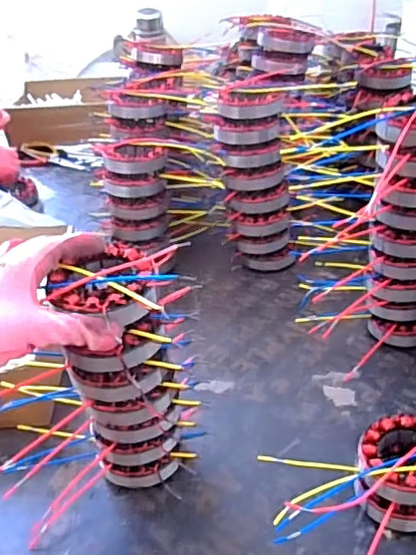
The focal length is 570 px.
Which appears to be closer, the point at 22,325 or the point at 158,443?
the point at 22,325

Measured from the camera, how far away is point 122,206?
0.80 meters

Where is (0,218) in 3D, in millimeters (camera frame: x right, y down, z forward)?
(-286, -79, 807)

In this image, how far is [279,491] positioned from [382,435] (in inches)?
4.43

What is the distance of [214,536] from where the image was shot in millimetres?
499

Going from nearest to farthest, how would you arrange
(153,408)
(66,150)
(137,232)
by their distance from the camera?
1. (153,408)
2. (137,232)
3. (66,150)

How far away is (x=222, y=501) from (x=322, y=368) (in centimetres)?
21.7

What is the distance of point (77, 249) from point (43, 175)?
78.9cm

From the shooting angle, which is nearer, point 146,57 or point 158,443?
point 158,443

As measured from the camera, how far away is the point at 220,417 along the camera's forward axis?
0.61m

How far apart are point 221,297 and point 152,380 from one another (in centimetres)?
35.1

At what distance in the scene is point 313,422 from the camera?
602 millimetres

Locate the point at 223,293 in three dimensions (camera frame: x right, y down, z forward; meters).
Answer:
(0.023, 0.024, 0.821)

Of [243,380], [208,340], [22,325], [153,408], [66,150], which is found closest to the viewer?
[22,325]

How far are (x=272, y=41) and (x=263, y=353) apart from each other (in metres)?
0.47

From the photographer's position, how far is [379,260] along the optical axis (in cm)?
65.0

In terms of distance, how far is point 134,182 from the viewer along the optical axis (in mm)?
790

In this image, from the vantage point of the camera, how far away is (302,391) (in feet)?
2.10

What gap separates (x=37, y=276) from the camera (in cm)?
42.5

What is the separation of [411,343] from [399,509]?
0.25m

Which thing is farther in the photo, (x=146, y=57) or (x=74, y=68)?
(x=74, y=68)

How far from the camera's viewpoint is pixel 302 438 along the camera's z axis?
586mm

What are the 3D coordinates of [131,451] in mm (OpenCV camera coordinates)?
(-70, 162, 520)
